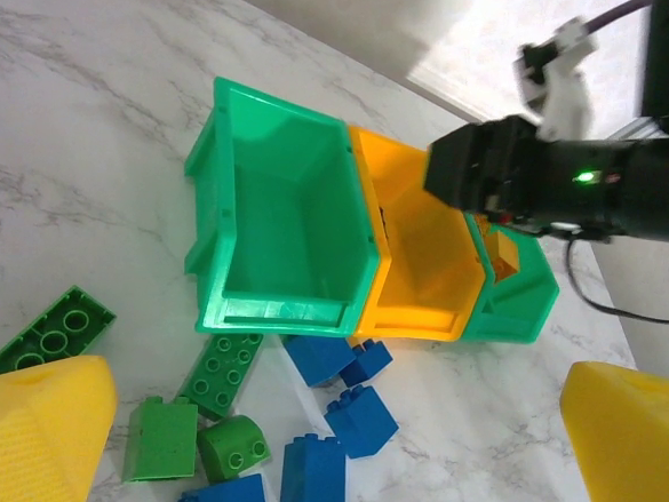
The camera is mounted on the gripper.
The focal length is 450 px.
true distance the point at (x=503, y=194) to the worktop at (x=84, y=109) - 31.8 centimetres.
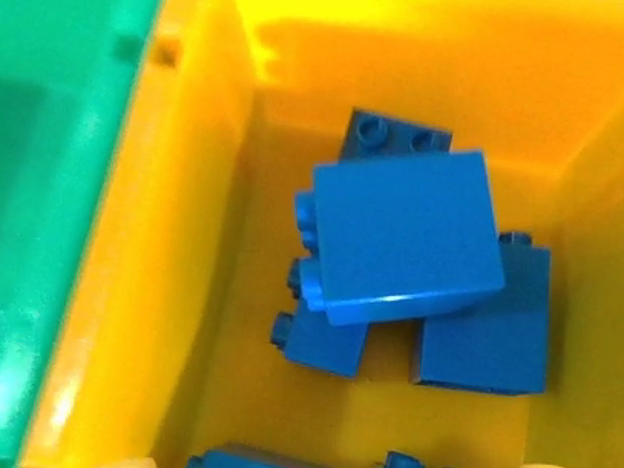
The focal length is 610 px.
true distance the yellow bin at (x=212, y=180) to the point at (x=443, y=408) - 9.5 centimetres.
